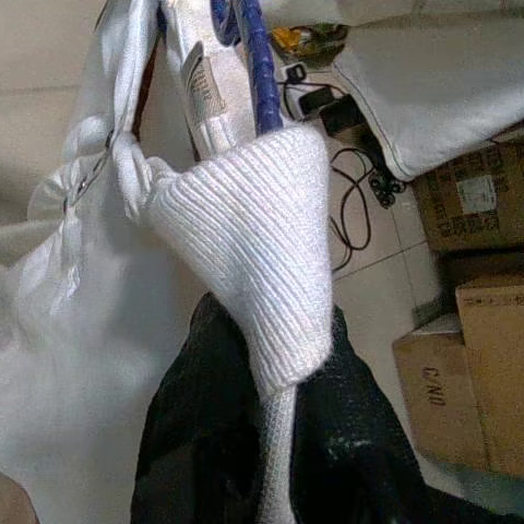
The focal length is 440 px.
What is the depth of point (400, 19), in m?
0.540
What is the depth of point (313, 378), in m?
0.059
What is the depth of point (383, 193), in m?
1.220
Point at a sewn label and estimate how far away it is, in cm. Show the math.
Pixel: (477, 191)
Edges: (474, 178), (480, 211)
Size in pixels = sqrt((480 - 474)**2 + (211 - 178)**2) = 34 px
Real size ~ 9.1 cm
Depth = focal length * real size / size in pixels = 440 * 9.1 / 34 = 117.8 cm
